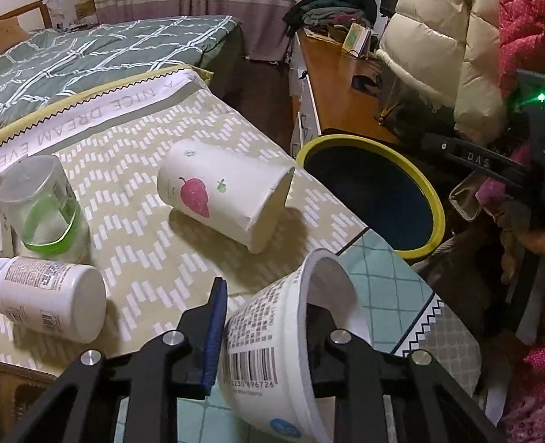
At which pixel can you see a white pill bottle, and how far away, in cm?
(47,299), 10.2 cm

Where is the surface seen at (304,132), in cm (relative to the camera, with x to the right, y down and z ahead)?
(12.0, -32.7, 96.0)

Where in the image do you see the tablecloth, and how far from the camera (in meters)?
(382, 283), 0.200 meters

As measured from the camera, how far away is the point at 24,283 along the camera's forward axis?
10.1 centimetres

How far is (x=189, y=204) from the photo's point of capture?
17.4 centimetres

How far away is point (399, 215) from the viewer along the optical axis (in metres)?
0.44

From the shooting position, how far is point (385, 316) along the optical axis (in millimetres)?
183

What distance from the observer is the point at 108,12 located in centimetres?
195.5

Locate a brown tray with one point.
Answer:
(7, 389)

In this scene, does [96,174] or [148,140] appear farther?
[148,140]

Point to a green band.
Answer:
[40, 206]

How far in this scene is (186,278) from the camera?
0.580 feet

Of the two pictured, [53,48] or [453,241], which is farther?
[53,48]

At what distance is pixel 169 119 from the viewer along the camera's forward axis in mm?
300

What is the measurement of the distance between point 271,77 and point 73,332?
2689mm

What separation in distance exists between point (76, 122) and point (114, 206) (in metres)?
0.18

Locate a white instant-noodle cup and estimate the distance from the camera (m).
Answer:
(276, 354), 0.069 m

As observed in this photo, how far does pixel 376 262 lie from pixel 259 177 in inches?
4.81

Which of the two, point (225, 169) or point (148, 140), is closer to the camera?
point (225, 169)

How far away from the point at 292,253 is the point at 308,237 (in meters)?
0.02

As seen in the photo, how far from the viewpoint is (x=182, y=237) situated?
19.8 cm

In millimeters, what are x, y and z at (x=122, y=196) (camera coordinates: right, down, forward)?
(-131, -23, 212)
